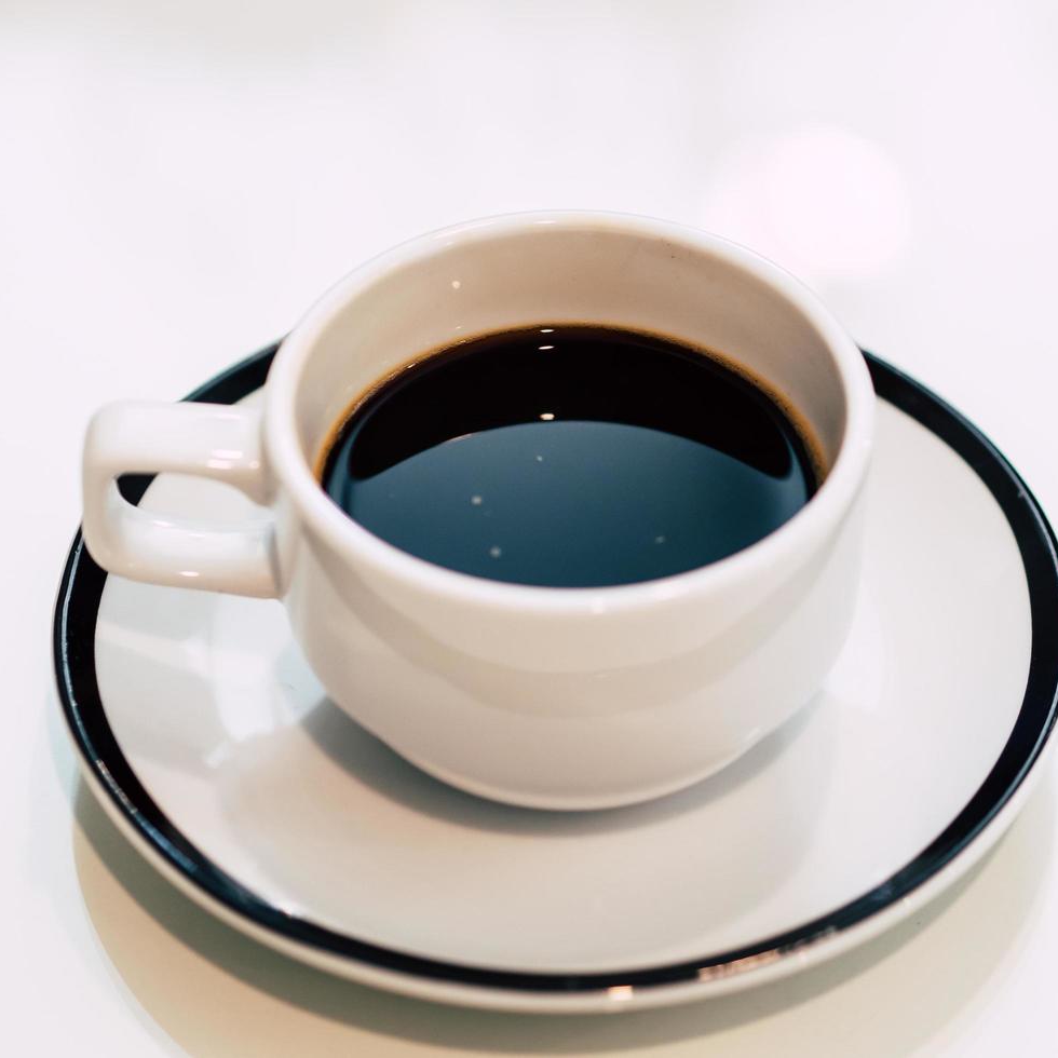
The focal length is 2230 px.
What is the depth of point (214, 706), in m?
0.319
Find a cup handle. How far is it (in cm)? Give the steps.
Pixel: (179, 538)
Edge pixels: (107, 405), (258, 597)
Span in the image = sqrt((258 - 107)^2 + (597 - 405)^2) = 244 px
Real span ≈ 3.3 cm
Depth = focal length * real span / span in the image = 2230 * 3.3 / 244 = 30.2 cm
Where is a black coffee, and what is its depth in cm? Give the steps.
Pixel: (568, 458)
Edge pixels: (327, 458), (810, 461)
Span in the image = sqrt((810 - 327)^2 + (461 - 458)^2) = 483 px
Real span ≈ 7.1 cm
Depth = focal length * real span / span in the image = 2230 * 7.1 / 483 = 32.8 cm
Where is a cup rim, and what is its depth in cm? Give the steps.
Pixel: (543, 596)
Edge pixels: (263, 431), (869, 431)
Span in the image = 869 - 263 = 606 px
Real span ≈ 7.8 cm
Depth = focal length * real span / span in the image = 2230 * 7.8 / 606 = 28.7 cm
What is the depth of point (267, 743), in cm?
31.5
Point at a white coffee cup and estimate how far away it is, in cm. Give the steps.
Pixel: (490, 635)
Edge pixels: (84, 477), (857, 556)
Span in the image = sqrt((857 - 84)^2 + (556 - 477)^2) = 777 px
Real span ≈ 10.2 cm
Depth = focal length * real span / span in the image = 2230 * 10.2 / 777 = 29.3 cm
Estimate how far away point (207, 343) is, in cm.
42.5
